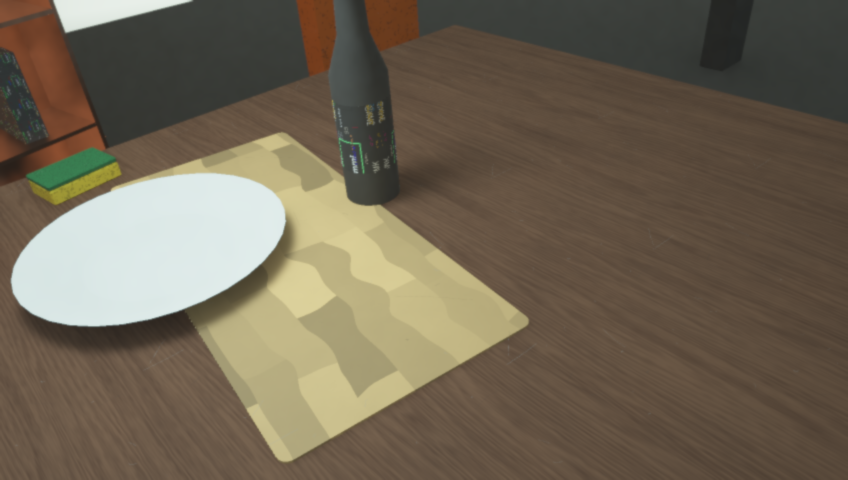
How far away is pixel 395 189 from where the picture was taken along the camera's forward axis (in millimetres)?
712

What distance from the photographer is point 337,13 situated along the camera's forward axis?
60.9 centimetres

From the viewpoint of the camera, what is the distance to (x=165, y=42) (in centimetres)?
409.5

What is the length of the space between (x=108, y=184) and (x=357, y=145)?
33.9 cm

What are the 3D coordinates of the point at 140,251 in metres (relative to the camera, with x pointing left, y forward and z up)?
(0.284, 0.656, -0.012)

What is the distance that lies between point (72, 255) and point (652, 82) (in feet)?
2.54

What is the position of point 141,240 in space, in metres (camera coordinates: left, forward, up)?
(0.290, 0.672, -0.001)

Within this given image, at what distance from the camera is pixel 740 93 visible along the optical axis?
9.538 ft

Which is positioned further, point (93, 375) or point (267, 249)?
point (267, 249)

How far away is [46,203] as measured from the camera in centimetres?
76.2

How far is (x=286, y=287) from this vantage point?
599 mm

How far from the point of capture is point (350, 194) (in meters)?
0.71

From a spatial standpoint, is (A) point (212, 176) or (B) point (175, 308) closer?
(B) point (175, 308)

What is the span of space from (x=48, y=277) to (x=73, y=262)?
0.03 meters

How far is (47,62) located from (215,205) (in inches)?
48.94

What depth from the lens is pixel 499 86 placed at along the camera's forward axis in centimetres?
96.2

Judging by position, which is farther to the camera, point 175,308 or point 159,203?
point 159,203

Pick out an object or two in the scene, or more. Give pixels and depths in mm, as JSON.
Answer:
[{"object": "plate", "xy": [148, 249], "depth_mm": 658}]
